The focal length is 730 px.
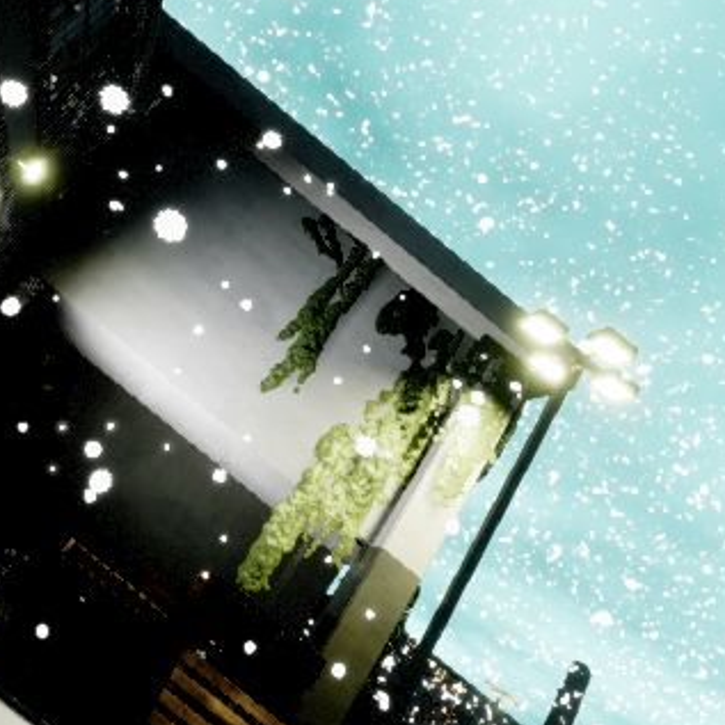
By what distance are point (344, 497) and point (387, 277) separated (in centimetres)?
473

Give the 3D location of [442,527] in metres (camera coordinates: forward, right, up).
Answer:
(15.02, 1.48, -3.08)

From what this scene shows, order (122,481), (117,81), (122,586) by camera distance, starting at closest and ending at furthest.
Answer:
(117,81)
(122,586)
(122,481)

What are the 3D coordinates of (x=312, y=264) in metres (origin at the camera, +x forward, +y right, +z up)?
(15.48, -1.10, 2.16)

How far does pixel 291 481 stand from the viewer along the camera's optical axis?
14.6m

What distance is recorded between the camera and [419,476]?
15221mm

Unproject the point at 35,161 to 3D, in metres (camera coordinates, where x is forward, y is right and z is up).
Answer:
(9.35, -4.47, 2.75)

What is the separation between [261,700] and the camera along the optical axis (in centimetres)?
1229

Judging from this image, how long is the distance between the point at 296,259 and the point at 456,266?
340 cm

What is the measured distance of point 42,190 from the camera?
10824 mm

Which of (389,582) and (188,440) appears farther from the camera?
(188,440)

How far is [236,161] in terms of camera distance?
15.2 m

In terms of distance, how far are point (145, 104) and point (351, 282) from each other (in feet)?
18.7

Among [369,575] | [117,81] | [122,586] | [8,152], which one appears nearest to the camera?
[8,152]

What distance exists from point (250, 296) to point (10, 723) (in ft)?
27.0

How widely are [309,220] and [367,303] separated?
2170 mm

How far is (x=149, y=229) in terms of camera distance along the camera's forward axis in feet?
46.8

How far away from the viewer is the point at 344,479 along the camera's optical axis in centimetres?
1491

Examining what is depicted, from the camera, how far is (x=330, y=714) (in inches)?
536

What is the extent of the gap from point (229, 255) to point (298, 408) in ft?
11.2

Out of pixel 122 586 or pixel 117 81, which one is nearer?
pixel 117 81

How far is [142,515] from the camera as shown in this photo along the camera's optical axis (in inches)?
676
